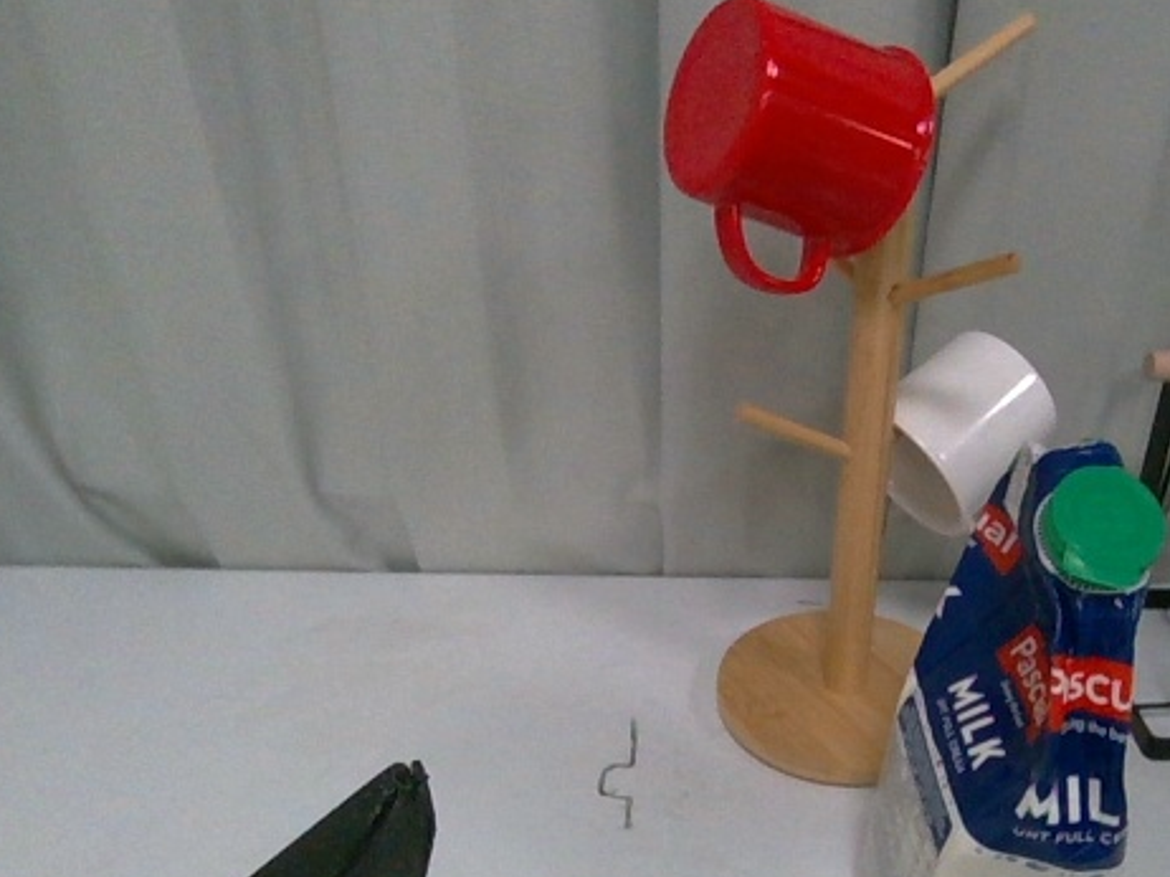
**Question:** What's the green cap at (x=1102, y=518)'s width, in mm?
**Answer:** Approx. 30 millimeters

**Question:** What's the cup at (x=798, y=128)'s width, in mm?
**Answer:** Approx. 89 millimeters

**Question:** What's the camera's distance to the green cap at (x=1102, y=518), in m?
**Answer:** Approx. 0.253 meters

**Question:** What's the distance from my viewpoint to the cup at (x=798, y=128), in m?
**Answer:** Approx. 0.314 meters

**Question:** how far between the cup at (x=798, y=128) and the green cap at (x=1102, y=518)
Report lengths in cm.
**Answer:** Approx. 15.6 centimeters

